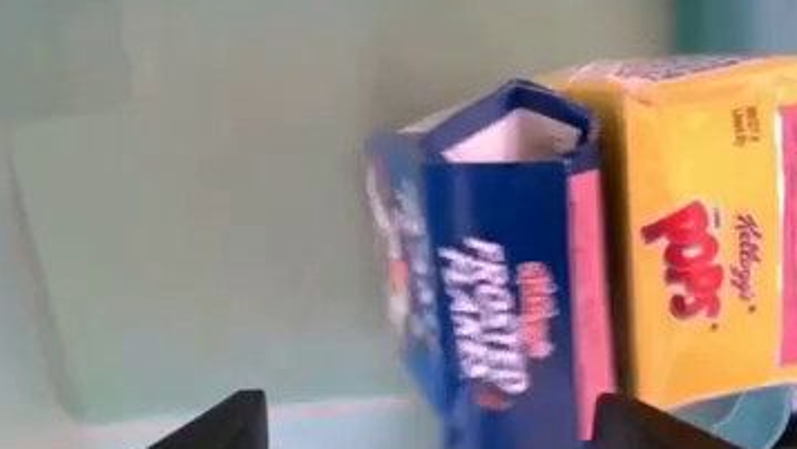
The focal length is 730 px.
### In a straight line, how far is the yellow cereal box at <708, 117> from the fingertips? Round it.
approx. 8 cm

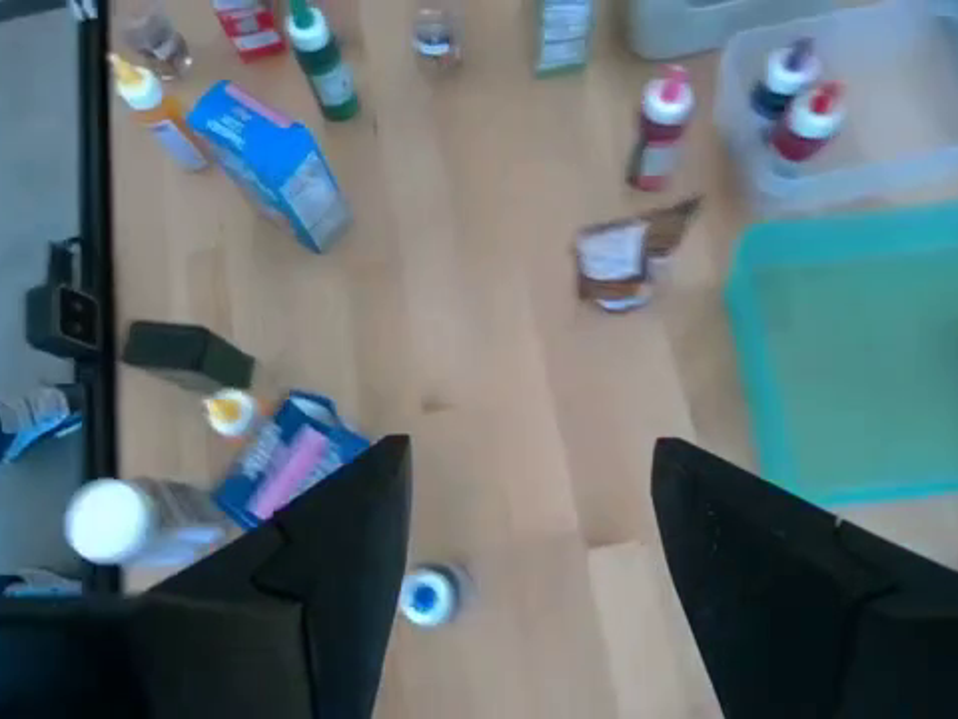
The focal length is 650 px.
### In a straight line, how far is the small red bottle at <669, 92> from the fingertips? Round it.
approx. 38 cm

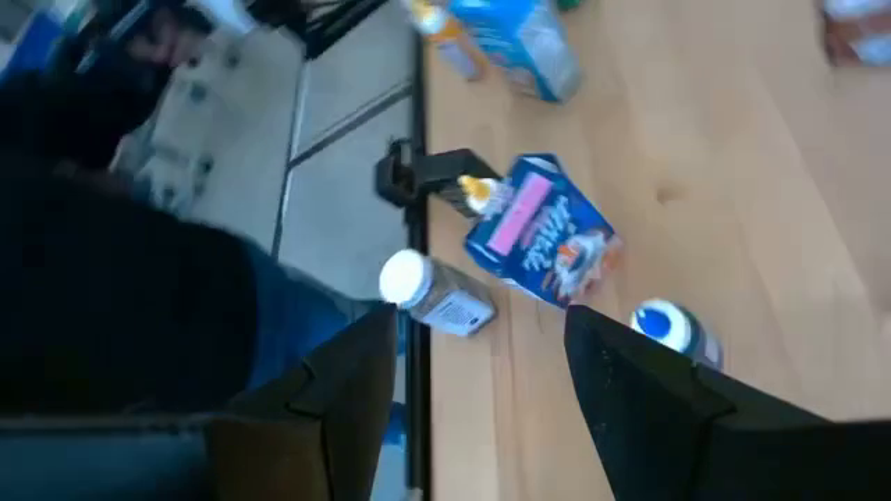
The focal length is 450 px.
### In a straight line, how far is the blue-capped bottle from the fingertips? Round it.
approx. 16 cm

